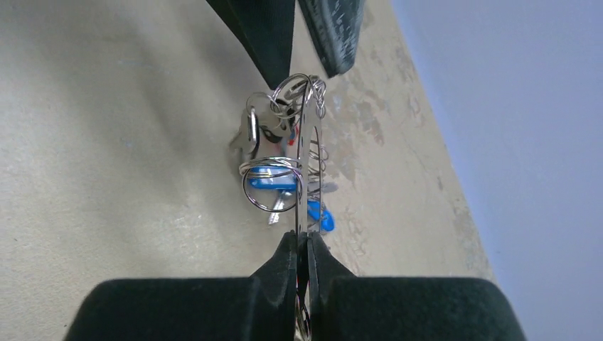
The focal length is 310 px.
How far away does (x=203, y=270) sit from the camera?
210 millimetres

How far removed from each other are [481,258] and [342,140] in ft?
1.206

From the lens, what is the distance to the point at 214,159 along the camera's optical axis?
0.233 meters

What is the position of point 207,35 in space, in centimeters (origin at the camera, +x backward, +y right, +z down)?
(-25.2, -8.2, -11.5)

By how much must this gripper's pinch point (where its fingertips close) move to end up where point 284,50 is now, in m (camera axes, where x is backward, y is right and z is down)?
(-0.016, -0.010, -0.092)

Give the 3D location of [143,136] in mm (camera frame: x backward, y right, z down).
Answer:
(-203, -108, -26)

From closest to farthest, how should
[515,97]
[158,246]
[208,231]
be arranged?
1. [158,246]
2. [208,231]
3. [515,97]

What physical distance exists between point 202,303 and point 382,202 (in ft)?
1.149

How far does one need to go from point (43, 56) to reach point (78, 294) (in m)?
0.136

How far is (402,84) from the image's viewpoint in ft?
1.539

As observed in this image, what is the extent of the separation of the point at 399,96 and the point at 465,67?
0.146 meters

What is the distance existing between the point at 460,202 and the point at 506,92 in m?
0.188

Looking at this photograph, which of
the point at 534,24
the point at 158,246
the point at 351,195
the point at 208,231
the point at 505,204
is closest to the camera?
the point at 158,246

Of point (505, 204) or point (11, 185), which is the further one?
point (505, 204)

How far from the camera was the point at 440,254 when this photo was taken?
434 millimetres

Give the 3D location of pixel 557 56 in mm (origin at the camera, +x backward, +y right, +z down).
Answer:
(-424, 349, -165)

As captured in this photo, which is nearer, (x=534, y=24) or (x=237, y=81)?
(x=237, y=81)

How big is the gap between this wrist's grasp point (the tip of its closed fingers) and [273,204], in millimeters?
111

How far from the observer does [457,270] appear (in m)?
0.461

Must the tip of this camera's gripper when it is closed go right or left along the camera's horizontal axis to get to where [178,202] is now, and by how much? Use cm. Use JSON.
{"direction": "left", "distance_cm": 8.5}

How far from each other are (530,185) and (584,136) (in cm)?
10.0

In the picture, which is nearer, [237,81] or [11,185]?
[11,185]

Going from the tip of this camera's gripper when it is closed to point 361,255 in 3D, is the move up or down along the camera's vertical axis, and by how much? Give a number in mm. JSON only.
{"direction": "down", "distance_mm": 58}

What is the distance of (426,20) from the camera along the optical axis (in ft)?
1.689

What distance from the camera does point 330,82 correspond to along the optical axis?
0.347 metres

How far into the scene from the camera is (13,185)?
15.5 centimetres

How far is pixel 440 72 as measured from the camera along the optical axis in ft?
1.732
